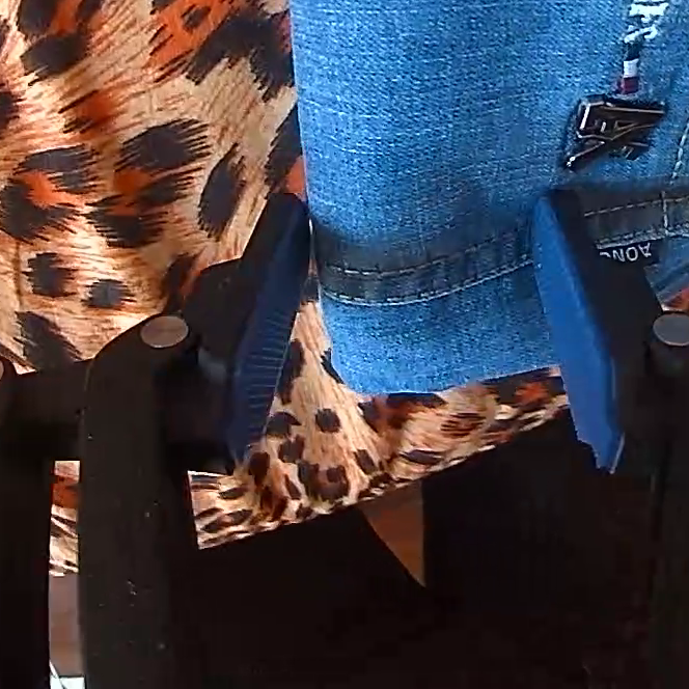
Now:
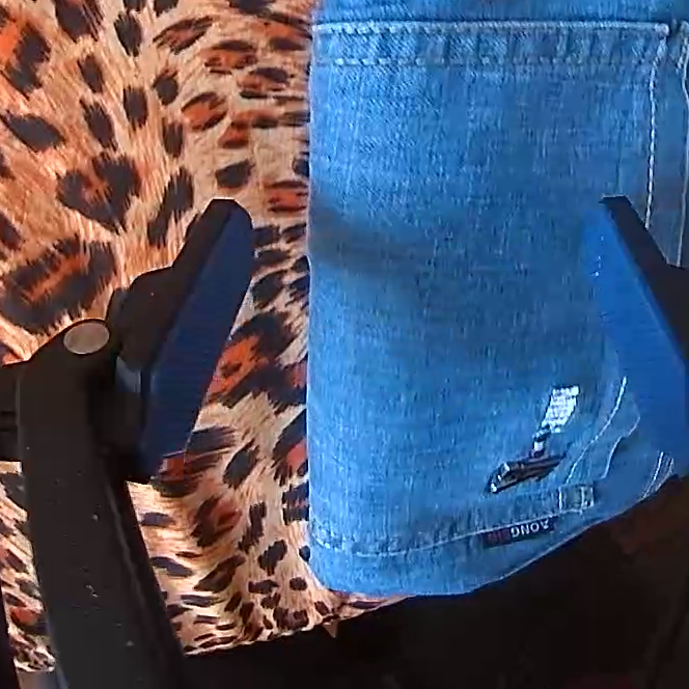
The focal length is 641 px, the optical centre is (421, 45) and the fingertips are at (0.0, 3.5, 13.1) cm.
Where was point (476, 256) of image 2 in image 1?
out of view
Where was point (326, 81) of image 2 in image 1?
out of view
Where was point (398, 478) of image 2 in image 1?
[430, 118]
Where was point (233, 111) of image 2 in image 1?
out of view
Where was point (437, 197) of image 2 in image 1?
out of view
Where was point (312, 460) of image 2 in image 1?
[303, 122]
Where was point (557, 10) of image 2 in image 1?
out of view
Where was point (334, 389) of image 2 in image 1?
out of view
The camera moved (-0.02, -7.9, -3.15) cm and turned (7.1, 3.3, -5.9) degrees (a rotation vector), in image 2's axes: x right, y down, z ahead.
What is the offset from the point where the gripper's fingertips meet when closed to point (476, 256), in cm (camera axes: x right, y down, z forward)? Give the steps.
In image 1: out of view, so can't triangulate
Depth by eye ≈ 12.7 cm
Right of the camera ≈ 1.1 cm
Down from the camera ≈ 4.4 cm
Offset = (right, down, depth) - fingertips = (1.1, 4.4, 12.7) - (0.0, 3.5, 13.1) = (1.1, 0.9, -0.4) cm
Between the fingers? yes
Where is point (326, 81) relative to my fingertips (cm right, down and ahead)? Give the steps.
In image 1: out of view, so can't triangulate
Depth by eye ≈ 12.2 cm
Right of the camera = (x - centre x) · depth / focal length = (326 - 421) · 12.2 / 641 = -1.8 cm
Down from the camera = (y - centre y) · depth / focal length = (81 - 45) · 12.2 / 641 = 0.7 cm
Offset = (right, down, depth) - fingertips = (-1.8, 0.7, 12.2) - (0.0, 3.5, 13.1) = (-1.8, -2.8, -0.9) cm
Between the fingers? no
